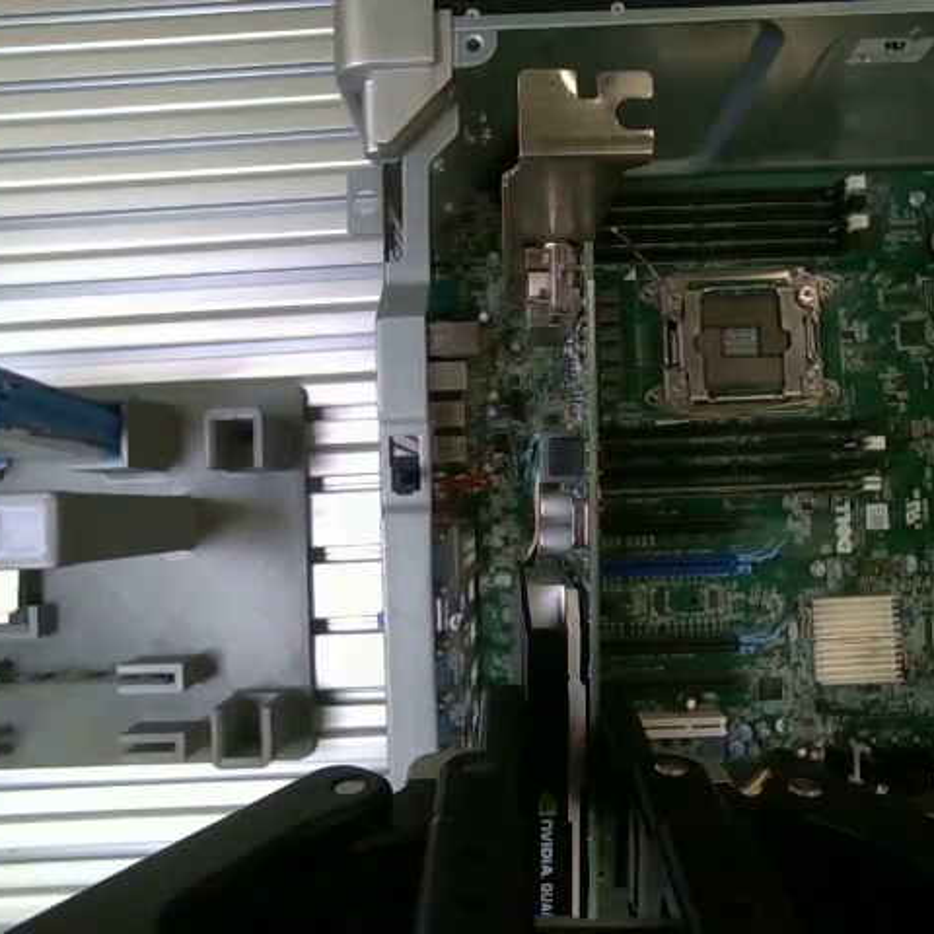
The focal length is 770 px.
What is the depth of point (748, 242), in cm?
40.5
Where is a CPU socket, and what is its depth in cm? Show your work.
Pixel: (742, 349)
Edge pixels: (664, 342), (818, 342)
Span in the image = 818 - 664 = 154 px
Actual span ≈ 8.0 cm
Depth = focal length · actual span / span in the image = 770 · 8.0 / 154 = 40.0 cm
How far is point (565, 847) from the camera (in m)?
0.147
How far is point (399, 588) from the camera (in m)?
0.256
